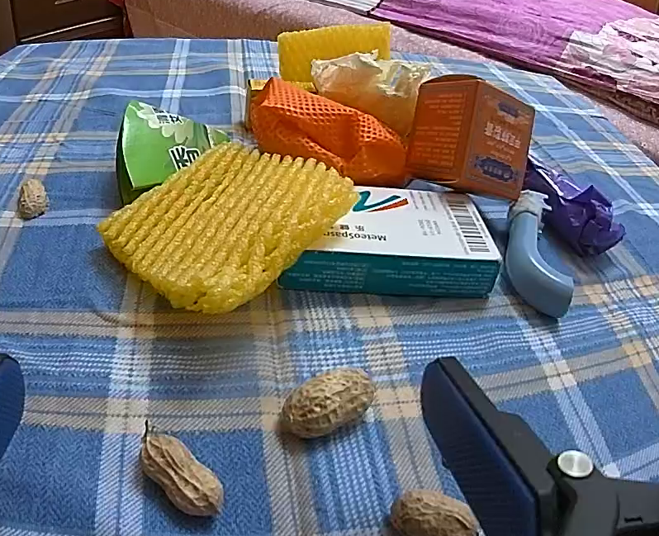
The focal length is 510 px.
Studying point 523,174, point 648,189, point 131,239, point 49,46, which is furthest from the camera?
point 49,46

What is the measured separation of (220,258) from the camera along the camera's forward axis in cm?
16.5

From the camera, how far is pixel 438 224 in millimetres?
208

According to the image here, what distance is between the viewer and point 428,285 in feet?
0.649

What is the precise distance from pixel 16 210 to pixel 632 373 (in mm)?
288

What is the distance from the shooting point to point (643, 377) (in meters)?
0.181

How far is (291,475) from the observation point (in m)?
0.138

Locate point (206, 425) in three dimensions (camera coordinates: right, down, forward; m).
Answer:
(-0.036, 0.048, 0.146)

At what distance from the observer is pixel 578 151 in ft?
1.109

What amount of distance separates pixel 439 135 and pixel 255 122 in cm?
8.6

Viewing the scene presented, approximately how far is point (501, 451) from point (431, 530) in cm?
5.4

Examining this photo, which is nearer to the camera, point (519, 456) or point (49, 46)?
point (519, 456)

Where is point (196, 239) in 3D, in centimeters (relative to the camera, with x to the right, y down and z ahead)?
(-4.7, -1.0, 17.5)

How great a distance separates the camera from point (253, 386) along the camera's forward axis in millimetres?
159

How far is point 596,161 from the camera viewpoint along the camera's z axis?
0.336m

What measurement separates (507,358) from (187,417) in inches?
4.58

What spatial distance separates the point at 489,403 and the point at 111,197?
0.654ft

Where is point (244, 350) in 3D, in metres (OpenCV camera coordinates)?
(-0.028, 0.028, 0.169)

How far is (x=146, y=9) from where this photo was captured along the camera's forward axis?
1392mm

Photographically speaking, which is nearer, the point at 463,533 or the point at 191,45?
the point at 463,533

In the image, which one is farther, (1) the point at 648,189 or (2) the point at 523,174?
(1) the point at 648,189

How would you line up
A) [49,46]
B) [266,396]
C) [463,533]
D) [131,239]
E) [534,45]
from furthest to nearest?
[534,45] > [49,46] > [131,239] > [266,396] > [463,533]

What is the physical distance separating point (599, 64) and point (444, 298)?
2.539ft
